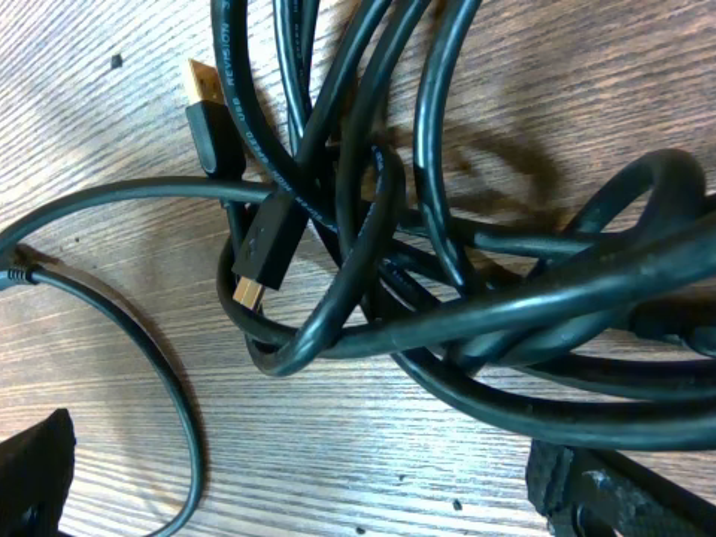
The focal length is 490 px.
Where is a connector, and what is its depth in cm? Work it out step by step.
Location: (215, 133)
Edges: (193, 60), (228, 178)
Span in the image = √((228 - 193)² + (178 - 60)²) = 123 px
Actual span ≈ 3.4 cm
Distance = focal length × actual span / span in the image = 490 × 3.4 / 123 = 13.5 cm
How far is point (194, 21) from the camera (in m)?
0.14
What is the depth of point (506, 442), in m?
0.13
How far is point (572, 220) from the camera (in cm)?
10.1
